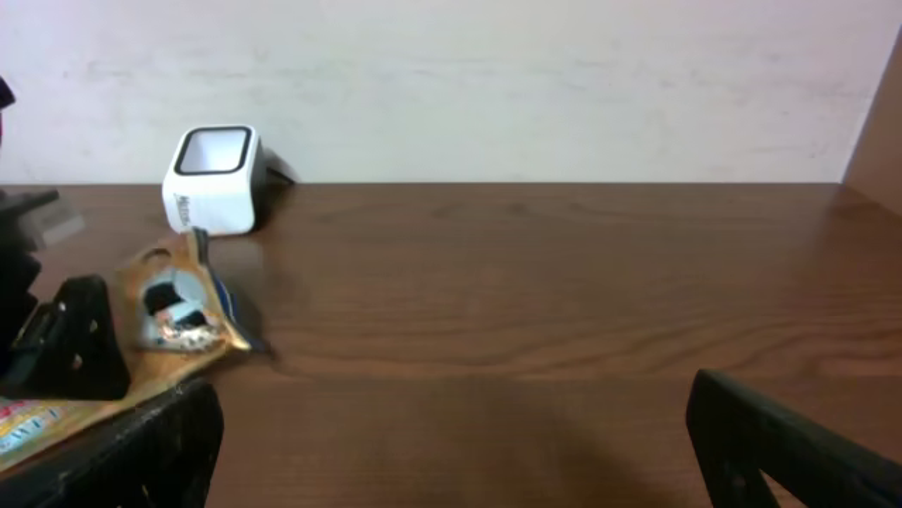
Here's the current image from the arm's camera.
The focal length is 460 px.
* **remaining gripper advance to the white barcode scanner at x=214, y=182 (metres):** 0.37
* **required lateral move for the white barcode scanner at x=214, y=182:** left
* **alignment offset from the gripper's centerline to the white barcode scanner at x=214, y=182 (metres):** left: 0.24, down: 0.06
